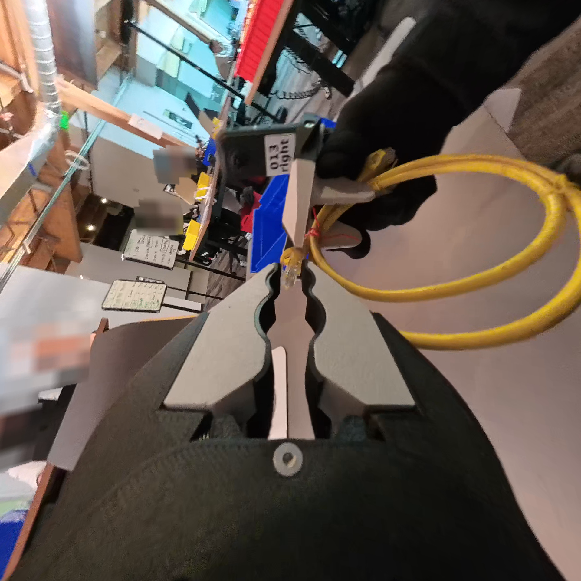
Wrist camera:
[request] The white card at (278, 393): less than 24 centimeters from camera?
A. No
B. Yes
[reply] A. No
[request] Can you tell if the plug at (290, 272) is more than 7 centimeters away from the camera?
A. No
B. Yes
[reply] B. Yes
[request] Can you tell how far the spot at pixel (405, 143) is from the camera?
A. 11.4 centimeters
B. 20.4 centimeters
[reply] B. 20.4 centimeters
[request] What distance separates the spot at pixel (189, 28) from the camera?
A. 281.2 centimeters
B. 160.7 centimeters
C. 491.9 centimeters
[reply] C. 491.9 centimeters
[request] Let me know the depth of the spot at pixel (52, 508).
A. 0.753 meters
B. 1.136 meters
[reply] B. 1.136 meters
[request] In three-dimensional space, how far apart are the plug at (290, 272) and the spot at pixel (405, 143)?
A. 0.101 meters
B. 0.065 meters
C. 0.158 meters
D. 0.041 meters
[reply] C. 0.158 meters
